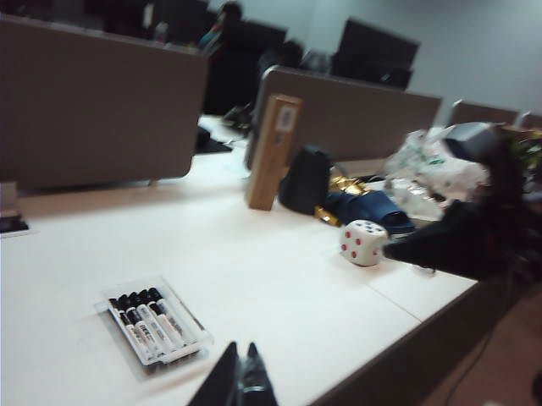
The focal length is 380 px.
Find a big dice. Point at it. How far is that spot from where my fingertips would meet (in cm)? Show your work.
Where the fingertips would meet: at (240, 358), depth ≈ 9.5 cm
Big dice: at (364, 237), depth ≈ 85.9 cm
Ahead = object depth - fingertip depth = 85.9 - 9.5 = 76.4 cm
Right of the fingertips ≈ 20.2 cm
Down from the fingertips ≈ 3.6 cm
Total distance = sqrt(ahead^2 + right^2 + down^2) = sqrt(76.4^2 + 20.2^2 + 3.6^2) = 79.1 cm
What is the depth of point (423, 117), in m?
1.811
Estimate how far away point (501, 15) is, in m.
3.927
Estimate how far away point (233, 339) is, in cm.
58.8
